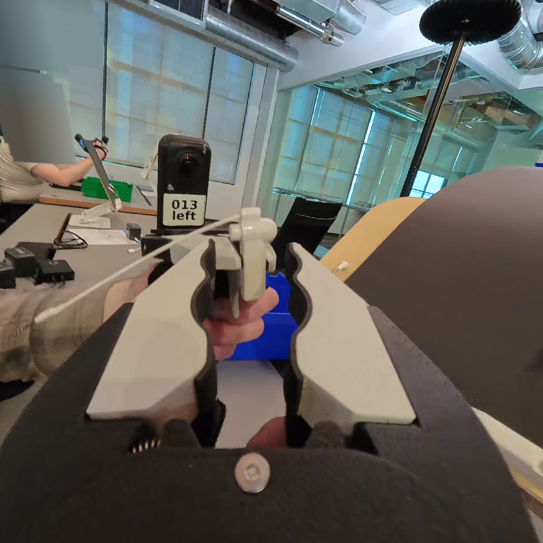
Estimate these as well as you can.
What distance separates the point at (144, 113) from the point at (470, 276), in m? Around 5.286 metres, point to point.
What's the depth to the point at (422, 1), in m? Close to 2.683 metres.
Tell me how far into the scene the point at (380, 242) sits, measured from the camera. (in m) About 0.384 metres from the camera.
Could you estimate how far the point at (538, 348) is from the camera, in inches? It's 9.7 inches away.
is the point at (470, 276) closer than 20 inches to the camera Yes
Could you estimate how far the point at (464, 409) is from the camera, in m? Its depth is about 0.067 metres.
